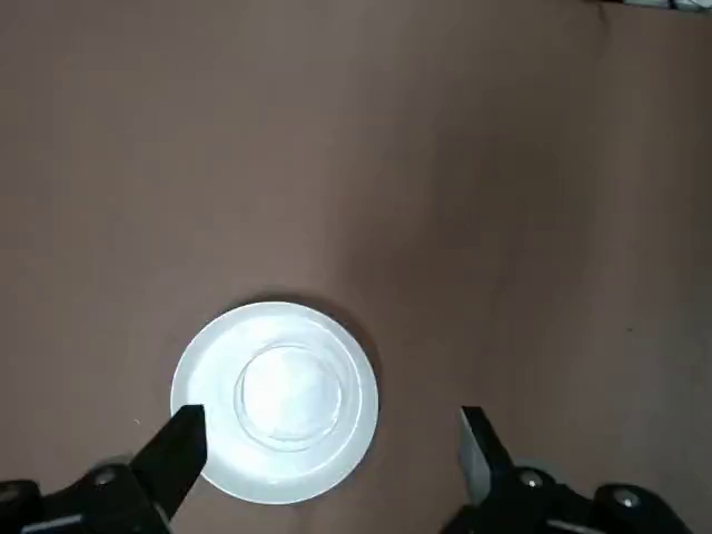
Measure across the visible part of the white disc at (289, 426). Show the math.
Actual span ≈ 18.1 cm
Edges: (232, 311), (321, 491)
Span in pixels = √((321 - 232)² + (491 - 311)²) = 201 px
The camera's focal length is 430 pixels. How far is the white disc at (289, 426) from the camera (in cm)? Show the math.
Depth = focal length × actual span / span in pixels = 430 × 18.1 / 201 = 38.7 cm
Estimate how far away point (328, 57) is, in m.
0.387
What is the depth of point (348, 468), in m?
0.387
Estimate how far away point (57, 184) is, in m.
0.385
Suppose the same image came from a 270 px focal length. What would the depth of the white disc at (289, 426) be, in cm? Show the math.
Depth = focal length × actual span / span in pixels = 270 × 18.1 / 201 = 24.3 cm
